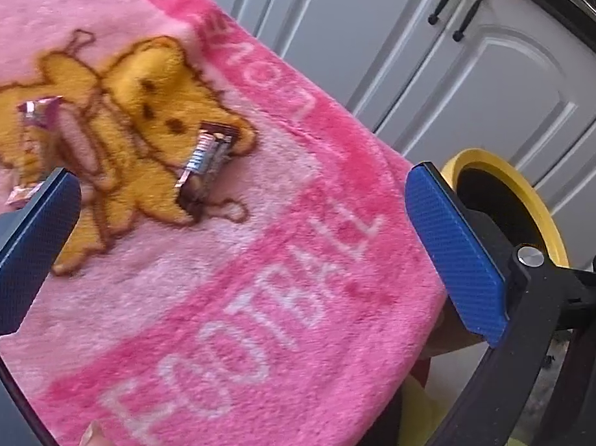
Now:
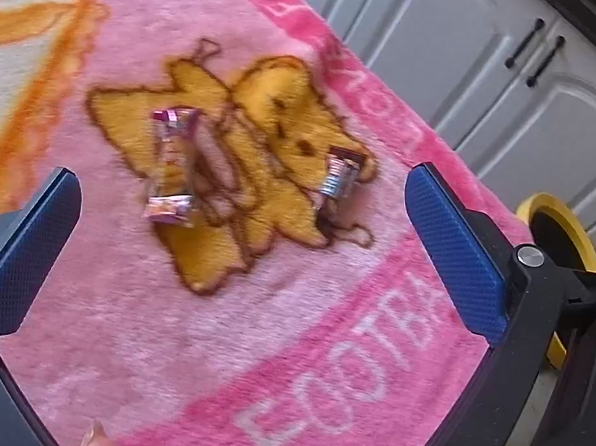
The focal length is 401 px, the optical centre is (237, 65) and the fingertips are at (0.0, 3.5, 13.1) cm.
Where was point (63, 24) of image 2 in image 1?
out of view
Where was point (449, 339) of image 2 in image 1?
[346, 315]
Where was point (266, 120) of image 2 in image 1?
[131, 102]
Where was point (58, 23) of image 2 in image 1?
out of view
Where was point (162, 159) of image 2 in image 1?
[22, 149]
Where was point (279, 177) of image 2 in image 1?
[143, 157]
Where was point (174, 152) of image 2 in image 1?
[31, 141]
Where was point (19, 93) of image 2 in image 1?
out of view
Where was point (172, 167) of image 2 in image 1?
[29, 155]
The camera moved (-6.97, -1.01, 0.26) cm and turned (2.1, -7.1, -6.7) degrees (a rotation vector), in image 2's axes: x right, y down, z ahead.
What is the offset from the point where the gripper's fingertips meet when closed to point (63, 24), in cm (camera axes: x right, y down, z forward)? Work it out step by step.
In image 1: out of view, so can't triangulate
Estimated depth ≈ 32.1 cm
Right of the camera ≈ -15.0 cm
Down from the camera ≈ -3.5 cm
From the fingertips = (right, down, depth) - fingertips = (-15.0, -3.5, 32.1) - (0.0, 3.5, 13.1) = (-15.0, -7.0, 19.0) cm
Between the fingers? no
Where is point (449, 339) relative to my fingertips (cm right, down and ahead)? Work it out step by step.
In image 1: (346, 315)
Lens distortion: too large to triangulate
Estimated depth ≈ 19.9 cm
Right of the camera ≈ 14.6 cm
Down from the camera ≈ 19.1 cm
From the fingertips = (right, down, depth) - fingertips = (14.6, 19.1, 19.9) - (0.0, 3.5, 13.1) = (14.6, 15.6, 6.8) cm
Between the fingers? no
